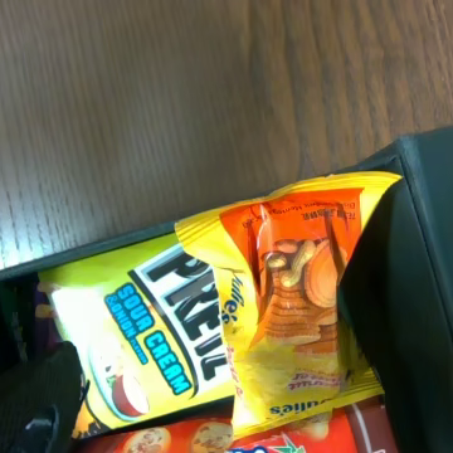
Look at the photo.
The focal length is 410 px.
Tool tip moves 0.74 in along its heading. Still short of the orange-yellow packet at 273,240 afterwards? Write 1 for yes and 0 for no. 1
